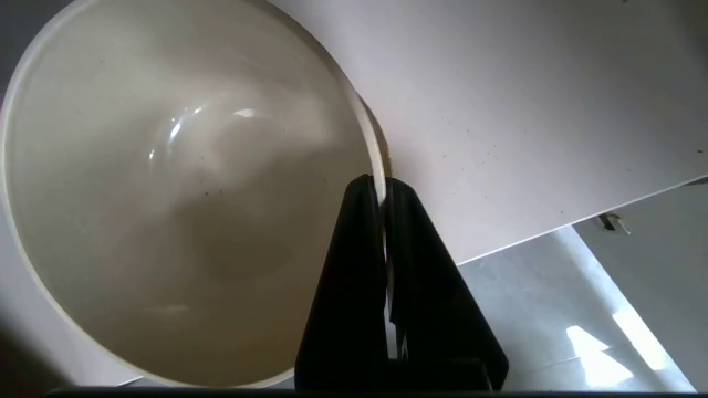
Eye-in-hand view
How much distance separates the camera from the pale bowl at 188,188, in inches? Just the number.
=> 7.2
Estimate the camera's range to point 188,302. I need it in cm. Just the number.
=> 17.0
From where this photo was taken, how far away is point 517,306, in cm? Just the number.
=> 53.7
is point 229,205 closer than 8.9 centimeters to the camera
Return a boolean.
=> False
